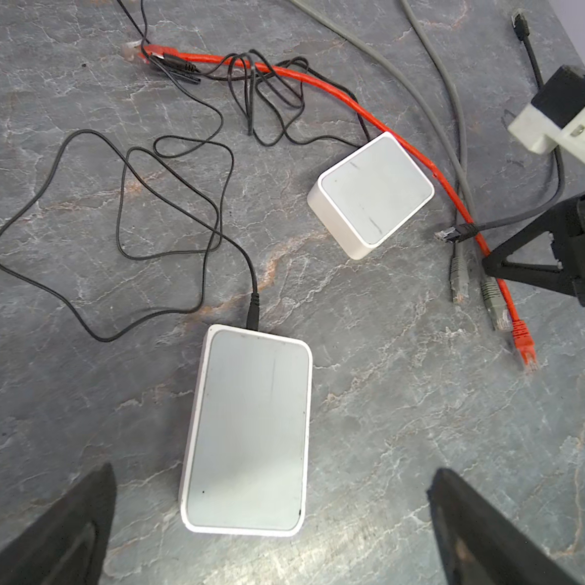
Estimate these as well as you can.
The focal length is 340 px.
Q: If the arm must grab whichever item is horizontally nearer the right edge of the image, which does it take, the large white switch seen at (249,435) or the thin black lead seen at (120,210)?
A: the large white switch
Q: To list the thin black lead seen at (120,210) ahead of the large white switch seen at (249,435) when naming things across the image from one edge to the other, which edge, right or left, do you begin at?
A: left
